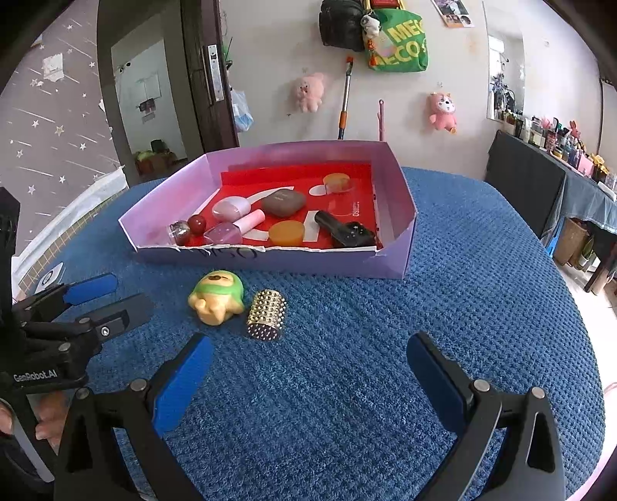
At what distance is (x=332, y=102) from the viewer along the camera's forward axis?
1.095 metres

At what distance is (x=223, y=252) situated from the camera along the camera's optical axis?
19.8 cm

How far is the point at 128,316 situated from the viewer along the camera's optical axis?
105 mm

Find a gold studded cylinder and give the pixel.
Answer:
(267, 320)

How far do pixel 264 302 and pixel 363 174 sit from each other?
0.873 ft

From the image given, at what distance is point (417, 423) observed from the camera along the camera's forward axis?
110mm

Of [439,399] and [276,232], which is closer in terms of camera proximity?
[439,399]

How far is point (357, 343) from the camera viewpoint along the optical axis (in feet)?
0.523

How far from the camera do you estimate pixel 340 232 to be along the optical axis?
22.0 cm

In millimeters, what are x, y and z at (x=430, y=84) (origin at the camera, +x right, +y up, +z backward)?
(670, 1016, -883)

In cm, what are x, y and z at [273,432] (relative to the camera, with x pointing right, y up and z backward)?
(-2.1, -10.0, -11.7)

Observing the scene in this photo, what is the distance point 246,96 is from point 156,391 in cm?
158.1

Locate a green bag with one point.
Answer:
[400,42]

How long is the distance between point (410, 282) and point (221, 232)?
19.6 centimetres

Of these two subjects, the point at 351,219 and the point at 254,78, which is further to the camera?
the point at 254,78

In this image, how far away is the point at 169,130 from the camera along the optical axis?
3116 mm

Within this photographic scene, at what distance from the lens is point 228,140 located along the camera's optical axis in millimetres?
761

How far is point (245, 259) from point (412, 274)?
0.151 metres
